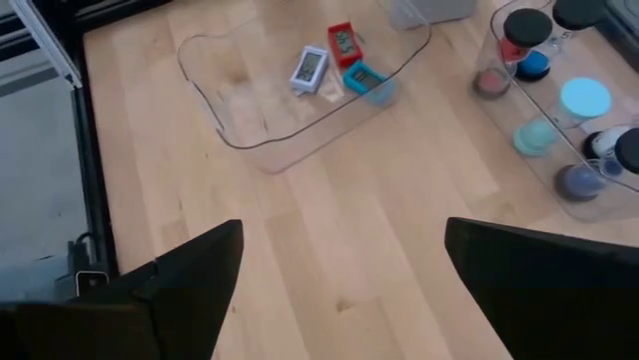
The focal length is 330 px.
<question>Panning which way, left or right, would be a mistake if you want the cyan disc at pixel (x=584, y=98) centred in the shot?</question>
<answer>Left</answer>
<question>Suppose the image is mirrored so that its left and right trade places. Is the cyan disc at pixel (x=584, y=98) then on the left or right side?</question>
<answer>Left</answer>
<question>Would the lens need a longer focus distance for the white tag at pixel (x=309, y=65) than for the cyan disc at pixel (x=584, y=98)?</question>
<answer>Yes</answer>
